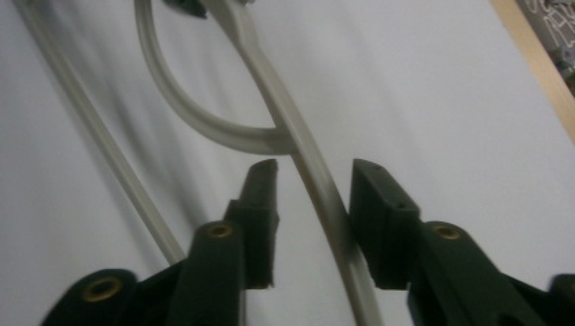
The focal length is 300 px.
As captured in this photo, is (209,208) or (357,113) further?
(357,113)

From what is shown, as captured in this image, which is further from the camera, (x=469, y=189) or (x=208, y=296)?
(x=469, y=189)

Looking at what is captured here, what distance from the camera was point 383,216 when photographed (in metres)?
0.076

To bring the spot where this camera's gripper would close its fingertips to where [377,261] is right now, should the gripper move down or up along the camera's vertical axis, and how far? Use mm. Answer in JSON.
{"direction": "down", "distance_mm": 20}

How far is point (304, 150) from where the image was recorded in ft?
0.308

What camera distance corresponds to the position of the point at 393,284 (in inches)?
3.09

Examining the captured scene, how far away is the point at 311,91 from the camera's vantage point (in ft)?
0.764

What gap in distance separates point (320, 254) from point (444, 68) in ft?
0.721

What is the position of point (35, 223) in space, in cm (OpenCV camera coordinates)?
(-13.5, 3.3, 15.8)

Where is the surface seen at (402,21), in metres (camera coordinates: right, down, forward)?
(0.113, -0.139, 0.287)

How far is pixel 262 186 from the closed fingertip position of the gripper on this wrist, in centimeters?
3.0

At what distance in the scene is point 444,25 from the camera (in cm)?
30.4

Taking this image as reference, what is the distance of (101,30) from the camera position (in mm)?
196

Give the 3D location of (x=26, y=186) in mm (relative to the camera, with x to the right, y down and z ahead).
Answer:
(-143, 13, 161)

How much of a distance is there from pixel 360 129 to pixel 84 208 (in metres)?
0.195

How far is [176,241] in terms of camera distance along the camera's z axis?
0.176 m

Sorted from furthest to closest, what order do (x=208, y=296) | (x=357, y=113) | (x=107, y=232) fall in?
(x=357, y=113)
(x=107, y=232)
(x=208, y=296)

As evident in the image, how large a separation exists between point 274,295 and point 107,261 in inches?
3.87

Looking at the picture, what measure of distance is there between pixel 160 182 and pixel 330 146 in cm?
12.1

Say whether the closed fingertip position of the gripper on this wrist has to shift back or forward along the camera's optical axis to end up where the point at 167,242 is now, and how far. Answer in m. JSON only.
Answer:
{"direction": "forward", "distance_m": 0.061}

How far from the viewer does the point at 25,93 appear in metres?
0.173

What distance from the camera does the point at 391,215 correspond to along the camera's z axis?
74mm

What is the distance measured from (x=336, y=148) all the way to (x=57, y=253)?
18.5 centimetres

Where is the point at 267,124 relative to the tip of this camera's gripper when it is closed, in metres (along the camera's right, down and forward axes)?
(-0.023, -0.035, 0.102)

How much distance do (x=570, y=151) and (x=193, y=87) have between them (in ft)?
1.257

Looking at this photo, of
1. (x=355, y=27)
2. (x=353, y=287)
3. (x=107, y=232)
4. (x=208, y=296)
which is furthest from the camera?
(x=355, y=27)

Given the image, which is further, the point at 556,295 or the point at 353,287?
the point at 353,287
